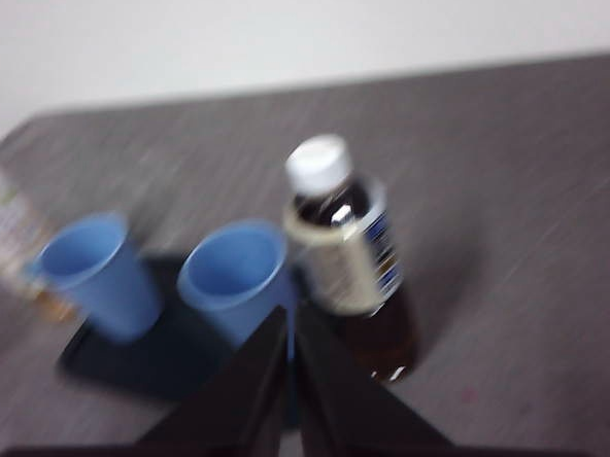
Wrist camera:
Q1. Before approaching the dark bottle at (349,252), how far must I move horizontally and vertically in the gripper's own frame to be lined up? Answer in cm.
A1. The gripper should go 3.4 centimetres right and 4.5 centimetres down.

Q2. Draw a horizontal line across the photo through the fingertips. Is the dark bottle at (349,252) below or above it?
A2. In the photo, the dark bottle at (349,252) is above the fingertips.

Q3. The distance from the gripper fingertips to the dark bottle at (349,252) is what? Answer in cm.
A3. It's 14.2 centimetres.

